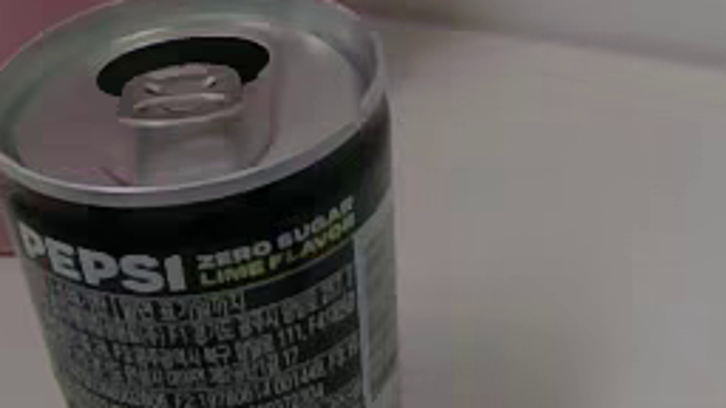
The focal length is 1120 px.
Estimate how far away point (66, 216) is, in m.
0.13
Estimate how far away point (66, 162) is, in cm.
13.6
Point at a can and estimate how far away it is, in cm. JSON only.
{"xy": [202, 236], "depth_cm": 13.1}
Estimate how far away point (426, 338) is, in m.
0.25
